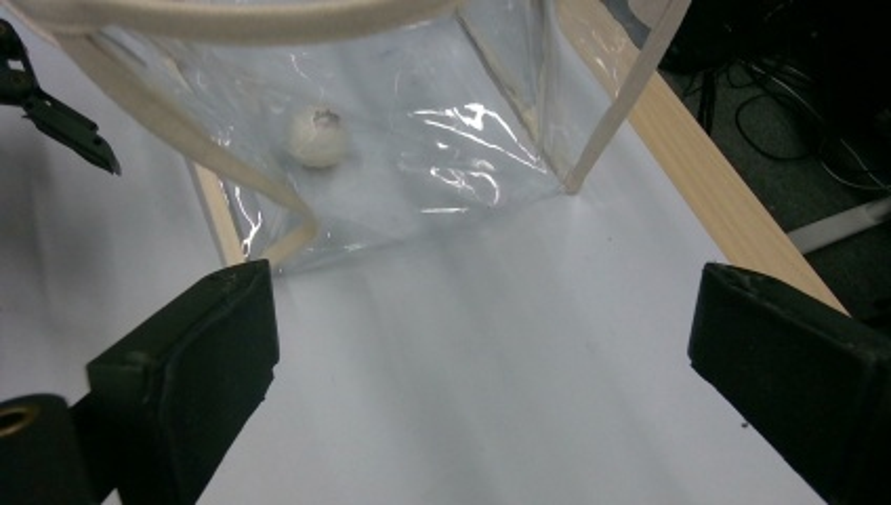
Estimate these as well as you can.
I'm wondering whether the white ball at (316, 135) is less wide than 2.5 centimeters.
No

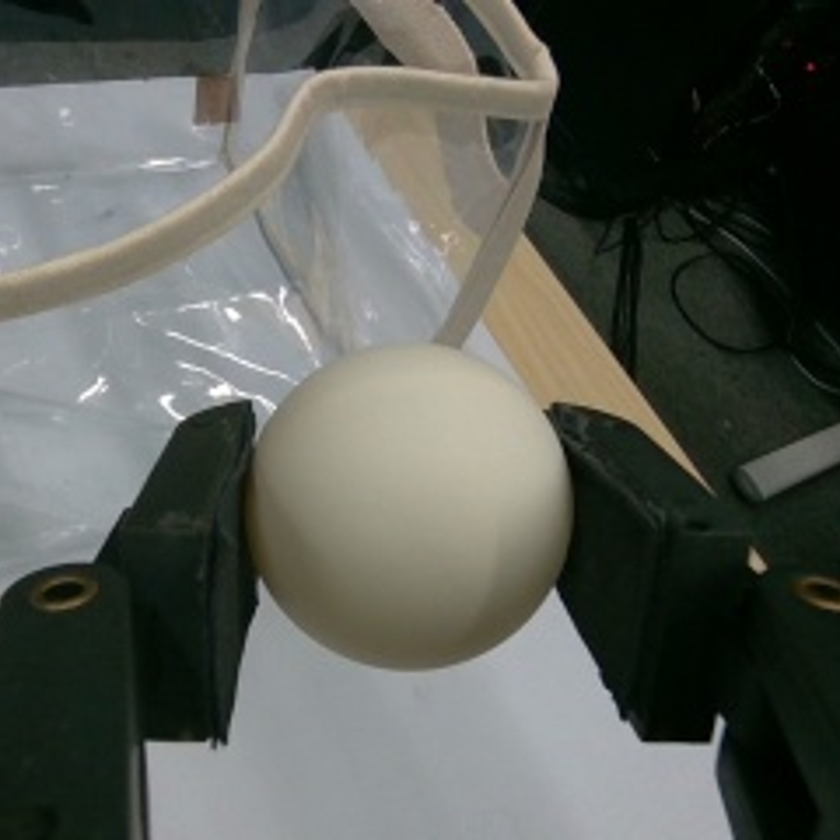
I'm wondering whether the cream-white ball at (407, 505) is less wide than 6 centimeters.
Yes

